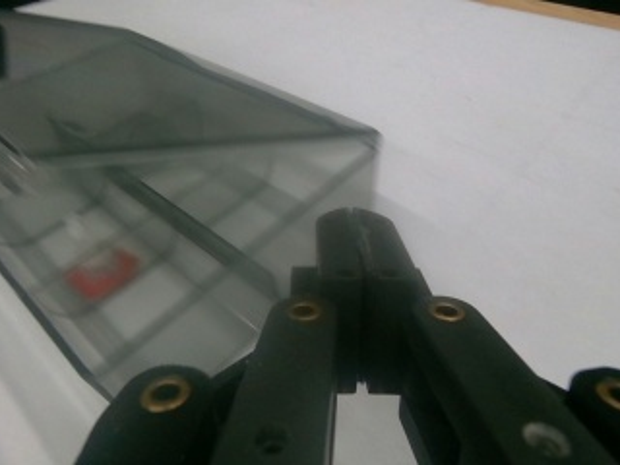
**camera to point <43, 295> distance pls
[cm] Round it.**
18 cm.

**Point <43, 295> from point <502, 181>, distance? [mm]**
218 mm.

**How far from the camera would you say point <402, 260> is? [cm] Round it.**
9 cm.

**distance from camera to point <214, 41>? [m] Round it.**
0.35 m.

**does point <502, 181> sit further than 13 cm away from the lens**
Yes.

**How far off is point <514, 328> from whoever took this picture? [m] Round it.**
0.15 m.

